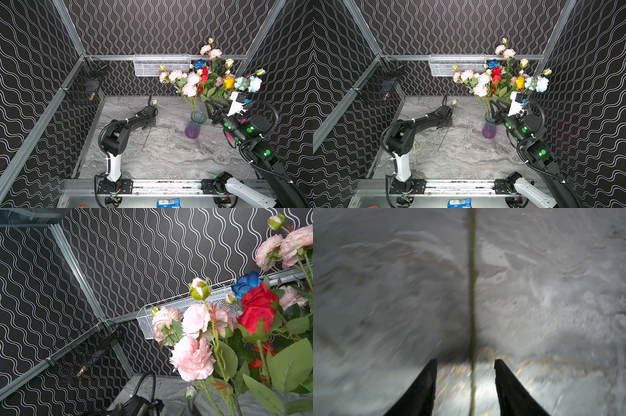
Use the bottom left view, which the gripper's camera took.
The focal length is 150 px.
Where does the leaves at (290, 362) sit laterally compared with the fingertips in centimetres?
right by 17.6
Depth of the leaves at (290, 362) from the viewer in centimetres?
19.0
